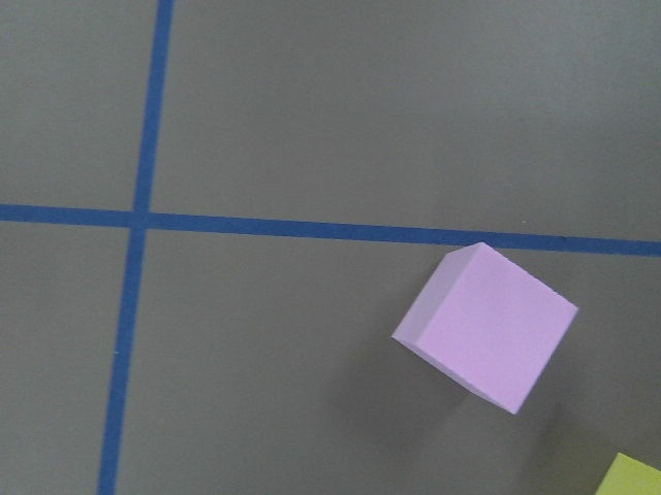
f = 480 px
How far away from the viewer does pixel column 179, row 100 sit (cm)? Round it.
30

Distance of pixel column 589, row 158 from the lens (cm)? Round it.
32

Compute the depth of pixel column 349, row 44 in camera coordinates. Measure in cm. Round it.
31

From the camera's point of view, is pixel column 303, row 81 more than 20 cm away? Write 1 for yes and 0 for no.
1

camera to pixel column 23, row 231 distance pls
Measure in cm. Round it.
29

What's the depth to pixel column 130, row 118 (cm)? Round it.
30

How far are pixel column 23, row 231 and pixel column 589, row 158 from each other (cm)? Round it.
36

